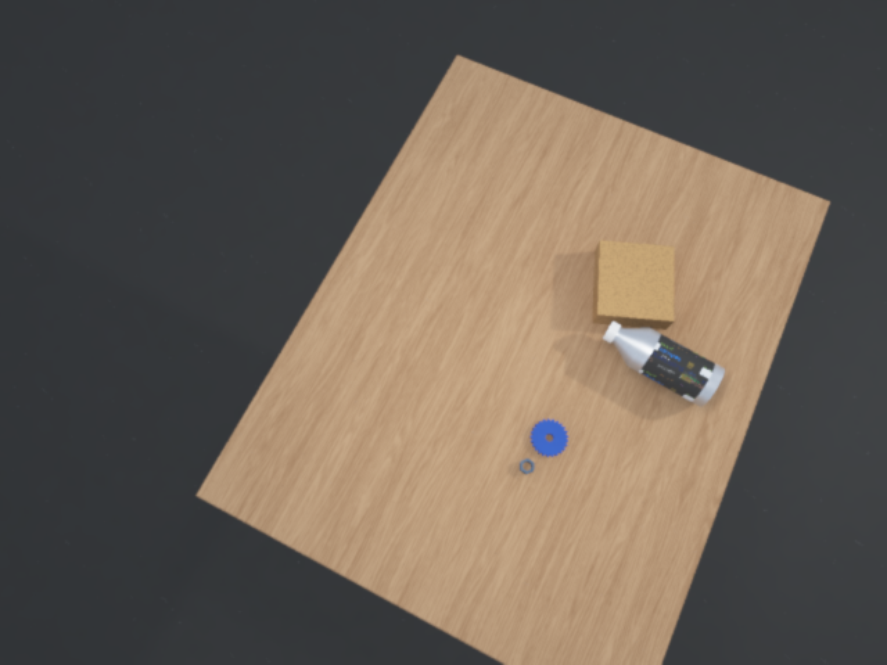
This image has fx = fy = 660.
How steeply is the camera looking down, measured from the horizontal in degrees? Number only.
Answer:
72
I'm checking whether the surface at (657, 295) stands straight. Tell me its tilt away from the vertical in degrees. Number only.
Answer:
90
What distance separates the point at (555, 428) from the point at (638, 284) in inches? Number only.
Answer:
9.7
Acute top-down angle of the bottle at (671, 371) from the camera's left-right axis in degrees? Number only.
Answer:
32
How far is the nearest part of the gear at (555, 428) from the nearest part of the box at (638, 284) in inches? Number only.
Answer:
6.4
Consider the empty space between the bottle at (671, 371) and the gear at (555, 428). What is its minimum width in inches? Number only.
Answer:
5.0
